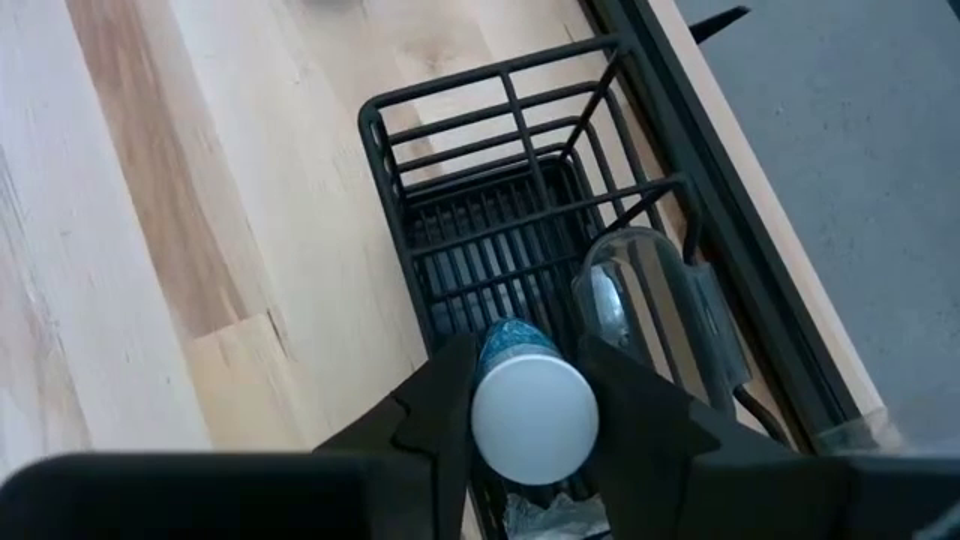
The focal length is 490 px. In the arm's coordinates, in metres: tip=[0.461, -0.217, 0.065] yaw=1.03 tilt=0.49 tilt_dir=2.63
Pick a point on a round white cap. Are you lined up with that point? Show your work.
Round white cap: at (534, 419)
Going straight down, the gripper lands at: (527, 354)
Error right in the picture ≈ -0.002 m
Error up in the picture ≈ -0.009 m
Picture right, in the arm's axes = (cos(yaw), sin(yaw)) = (cos(1.03), sin(1.03)) = (0.515, 0.857)
Picture up, in the arm's axes = (-sin(yaw), cos(yaw)) = (-0.857, 0.515)
Move = error right × picture right + error up × picture up = -0.002 × (0.515, 0.857) + (-0.009) × (-0.857, 0.515) = (0.007, -0.006) m
New position = tip + move = (0.461, -0.217) + (0.007, -0.006) = (0.468, -0.223) m
Distance to move = √(0.007² + (-0.006)²) = 0.009 m
Lined up (within 0.02 m)? 0.009 < 0.02, so yes
